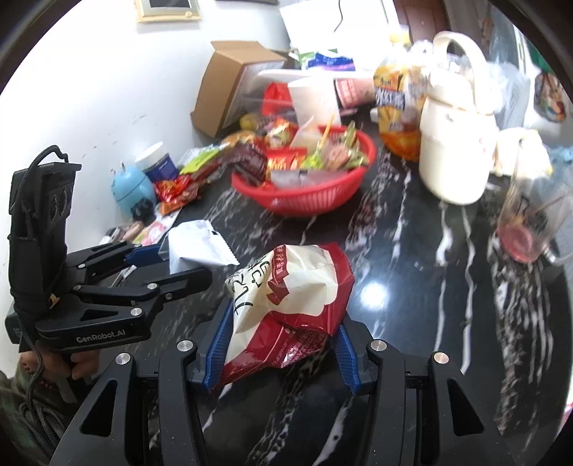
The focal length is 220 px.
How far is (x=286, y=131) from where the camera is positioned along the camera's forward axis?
0.262 m

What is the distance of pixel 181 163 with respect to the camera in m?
0.448

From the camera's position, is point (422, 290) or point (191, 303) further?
point (191, 303)

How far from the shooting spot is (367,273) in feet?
0.617

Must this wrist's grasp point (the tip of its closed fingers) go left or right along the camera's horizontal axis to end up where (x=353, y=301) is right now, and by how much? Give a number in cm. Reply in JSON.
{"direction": "right", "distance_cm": 5.9}

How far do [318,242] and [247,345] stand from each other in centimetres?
15.5

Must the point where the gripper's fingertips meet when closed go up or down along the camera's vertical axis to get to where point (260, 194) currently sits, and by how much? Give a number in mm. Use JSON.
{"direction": "up", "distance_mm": 86}

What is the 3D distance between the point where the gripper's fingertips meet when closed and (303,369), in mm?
64

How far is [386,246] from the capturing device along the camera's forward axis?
0.200m

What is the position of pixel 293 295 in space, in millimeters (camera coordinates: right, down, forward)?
(5, 22, 94)

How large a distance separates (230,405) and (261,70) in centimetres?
62.7

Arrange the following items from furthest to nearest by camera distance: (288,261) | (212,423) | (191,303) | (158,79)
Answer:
(158,79) → (191,303) → (212,423) → (288,261)

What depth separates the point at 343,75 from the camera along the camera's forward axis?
0.299m

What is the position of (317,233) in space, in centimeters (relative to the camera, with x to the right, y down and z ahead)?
(3.8, -1.2, 23.7)

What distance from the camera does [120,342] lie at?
0.299ft

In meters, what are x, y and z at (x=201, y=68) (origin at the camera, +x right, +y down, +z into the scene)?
(-0.239, -0.524, 0.468)

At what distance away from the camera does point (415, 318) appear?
0.484 ft

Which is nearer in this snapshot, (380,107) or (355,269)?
(355,269)

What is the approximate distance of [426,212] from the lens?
0.689 ft

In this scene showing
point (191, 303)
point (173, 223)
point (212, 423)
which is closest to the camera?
point (212, 423)

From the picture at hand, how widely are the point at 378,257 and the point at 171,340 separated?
8.89 inches

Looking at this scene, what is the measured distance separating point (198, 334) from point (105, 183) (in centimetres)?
45.8

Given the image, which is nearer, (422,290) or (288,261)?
(288,261)

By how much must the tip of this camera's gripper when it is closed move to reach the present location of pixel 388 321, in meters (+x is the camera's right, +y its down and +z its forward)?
(0.084, 0.025, 0.025)

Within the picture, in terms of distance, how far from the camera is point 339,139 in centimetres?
24.0

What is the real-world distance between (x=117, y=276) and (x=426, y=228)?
44.3cm

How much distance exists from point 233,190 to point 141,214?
0.187 metres
